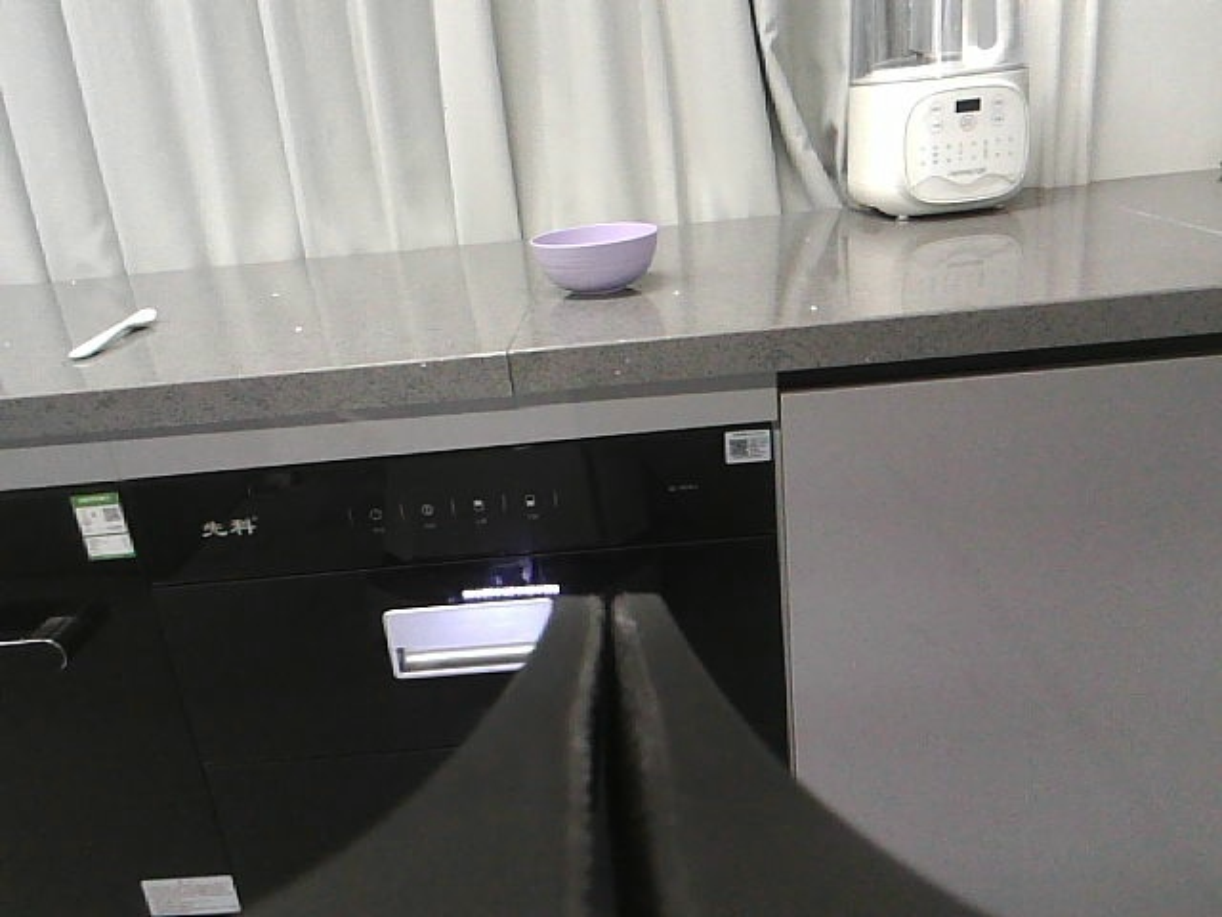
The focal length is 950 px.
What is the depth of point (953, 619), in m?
0.888
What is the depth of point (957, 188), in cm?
116.9
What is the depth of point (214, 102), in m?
1.342
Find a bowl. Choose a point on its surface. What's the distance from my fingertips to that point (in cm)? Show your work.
Where the fingertips would meet: pixel (608, 666), depth ≈ 12.0 cm
Bowl: pixel (600, 256), depth ≈ 95.7 cm
Ahead = object depth − fingertip depth = 95.7 − 12.0 = 83.7 cm
Right of the fingertips ≈ -0.8 cm
Down from the fingertips ≈ -20.3 cm
Distance = √(ahead² + right² + down²) = √(83.7² + (-0.8)² + (-20.3)²) = 86.1 cm
